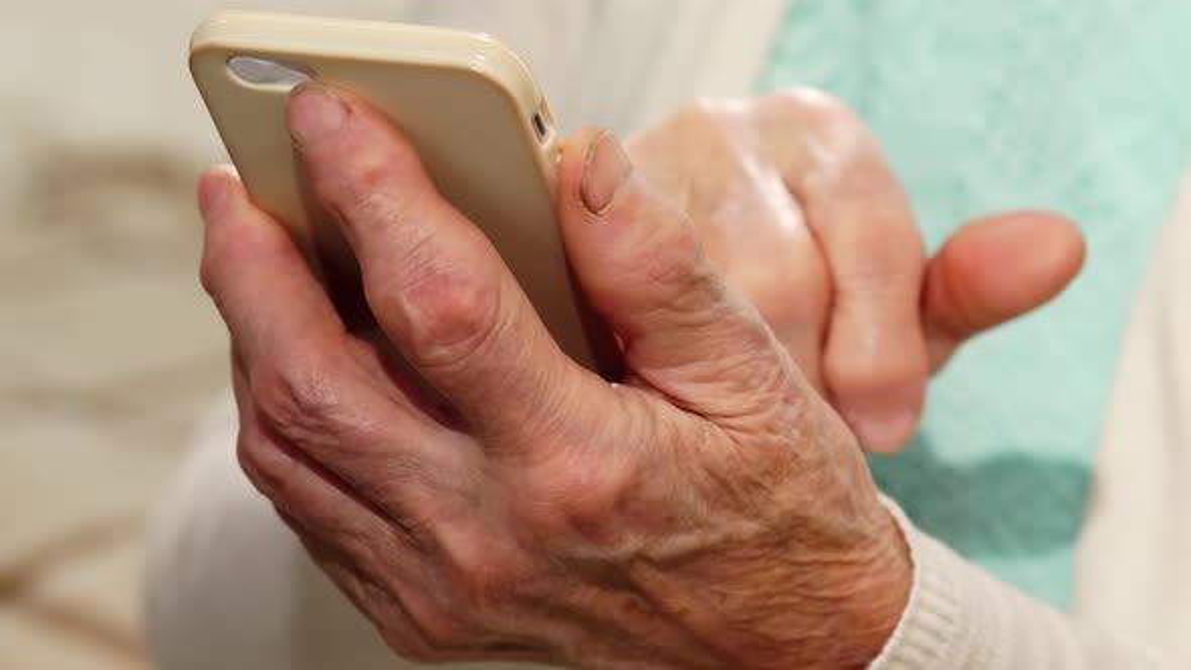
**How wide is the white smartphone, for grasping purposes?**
5.1 centimetres

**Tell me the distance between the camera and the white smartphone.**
39.8 centimetres

